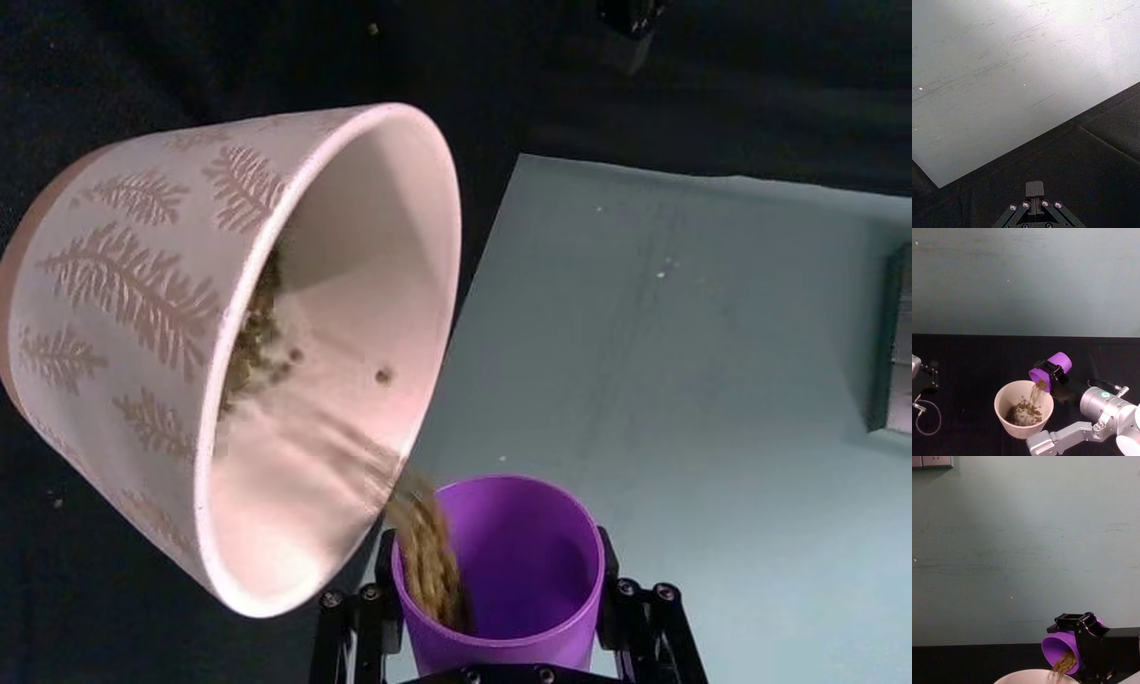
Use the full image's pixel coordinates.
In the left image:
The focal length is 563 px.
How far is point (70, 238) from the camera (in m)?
0.11
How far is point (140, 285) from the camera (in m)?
0.10
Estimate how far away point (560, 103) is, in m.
0.78
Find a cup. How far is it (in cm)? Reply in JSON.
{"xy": [499, 569], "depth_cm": 16.0}
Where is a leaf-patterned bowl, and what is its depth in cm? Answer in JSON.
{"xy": [328, 358], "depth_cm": 20.3}
